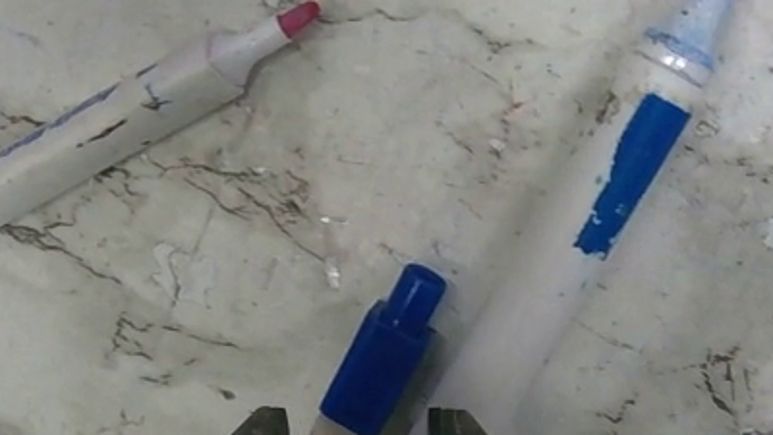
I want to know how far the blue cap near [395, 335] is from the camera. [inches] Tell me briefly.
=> The distance from the camera to the blue cap near [395, 335] is 6.1 in.
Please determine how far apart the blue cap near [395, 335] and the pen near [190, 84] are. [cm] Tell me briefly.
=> The distance of the blue cap near [395, 335] from the pen near [190, 84] is about 5.8 cm.
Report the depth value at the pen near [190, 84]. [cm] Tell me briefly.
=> From the lens, the pen near [190, 84] is about 15.0 cm away.
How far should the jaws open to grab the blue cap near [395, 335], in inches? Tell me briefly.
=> The true width of the blue cap near [395, 335] is 0.5 in.
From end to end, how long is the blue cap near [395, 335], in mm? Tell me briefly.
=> The longest side of the blue cap near [395, 335] is approximately 35 mm.
